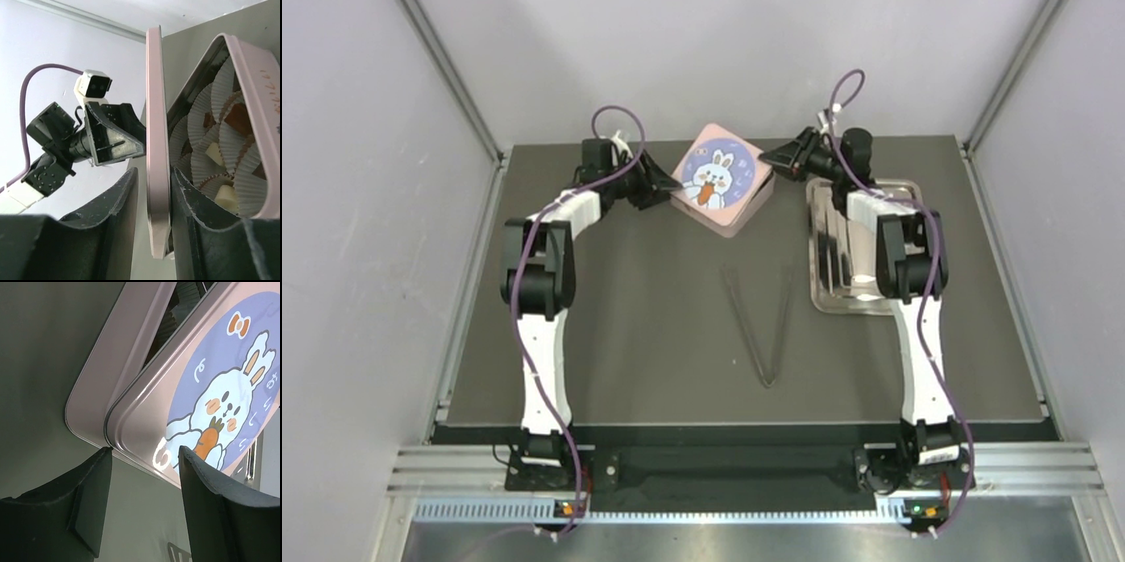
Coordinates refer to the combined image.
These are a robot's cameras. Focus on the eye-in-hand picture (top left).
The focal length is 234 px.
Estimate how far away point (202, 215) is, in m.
0.074
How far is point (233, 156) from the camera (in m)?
0.216
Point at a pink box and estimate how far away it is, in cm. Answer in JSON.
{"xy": [279, 131], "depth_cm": 16.3}
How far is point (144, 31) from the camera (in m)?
0.708
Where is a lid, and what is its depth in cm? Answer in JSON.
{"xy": [155, 113], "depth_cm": 14.9}
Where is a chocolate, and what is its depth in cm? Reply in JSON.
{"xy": [238, 116], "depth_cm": 21.9}
